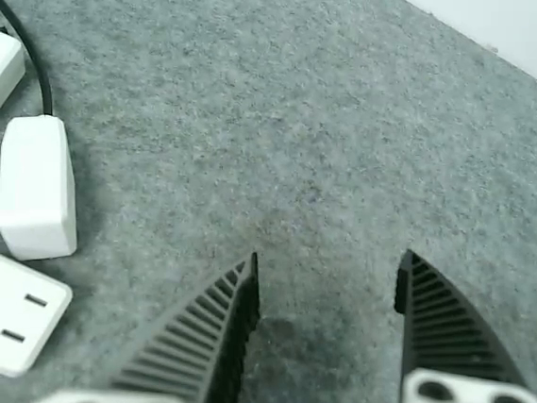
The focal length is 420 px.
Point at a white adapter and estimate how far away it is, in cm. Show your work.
Location: (36, 173)
Edge pixels: (33, 117), (39, 258)
Span in the image = √((39 - 33)² + (258 - 117)²) = 141 px
Physical span ≈ 5.3 cm
Distance from the camera = focal length · physical span / span in the image = 420 · 5.3 / 141 = 15.8 cm
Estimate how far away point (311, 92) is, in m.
0.284
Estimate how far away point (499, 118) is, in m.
0.380
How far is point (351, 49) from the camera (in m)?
0.331
